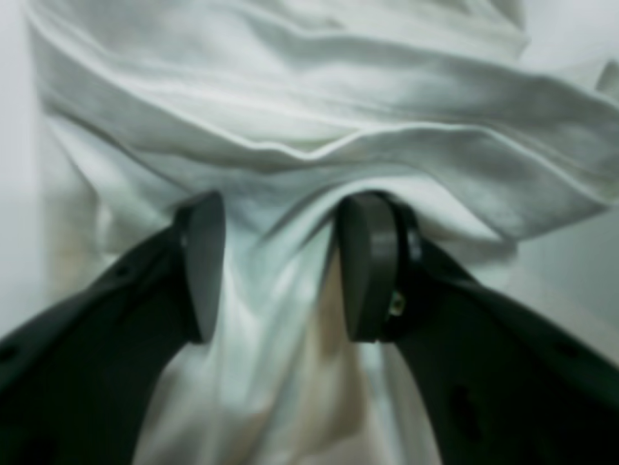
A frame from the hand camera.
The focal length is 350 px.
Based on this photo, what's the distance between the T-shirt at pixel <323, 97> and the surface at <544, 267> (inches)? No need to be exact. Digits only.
5
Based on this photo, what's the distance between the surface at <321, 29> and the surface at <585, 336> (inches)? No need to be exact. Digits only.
7
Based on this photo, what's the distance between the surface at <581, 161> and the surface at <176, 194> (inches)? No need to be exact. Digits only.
6
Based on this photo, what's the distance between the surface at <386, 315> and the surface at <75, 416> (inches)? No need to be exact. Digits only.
3
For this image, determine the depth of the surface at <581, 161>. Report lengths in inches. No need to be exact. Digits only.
5
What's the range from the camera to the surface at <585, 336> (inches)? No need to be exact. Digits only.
6
